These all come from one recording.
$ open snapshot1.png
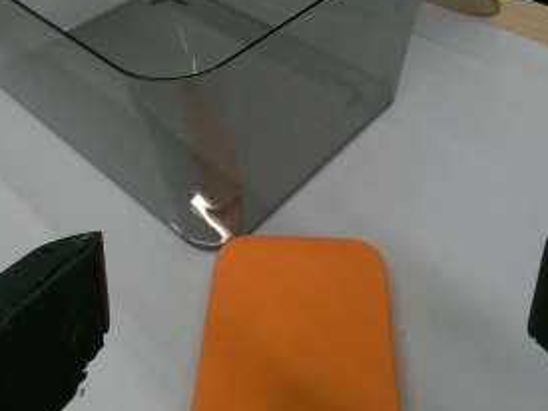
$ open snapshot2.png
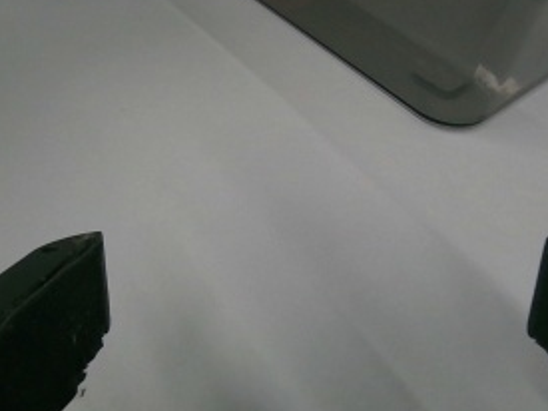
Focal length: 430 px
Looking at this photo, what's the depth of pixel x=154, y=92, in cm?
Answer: 20.0 cm.
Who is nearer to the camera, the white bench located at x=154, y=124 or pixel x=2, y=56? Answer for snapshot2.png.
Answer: The white bench located at x=154, y=124.
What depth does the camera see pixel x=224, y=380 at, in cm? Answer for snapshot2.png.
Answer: 12.5 cm.
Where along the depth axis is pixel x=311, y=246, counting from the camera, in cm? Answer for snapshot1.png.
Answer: 19.4 cm.
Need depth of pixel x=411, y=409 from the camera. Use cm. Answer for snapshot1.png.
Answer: 16.2 cm.
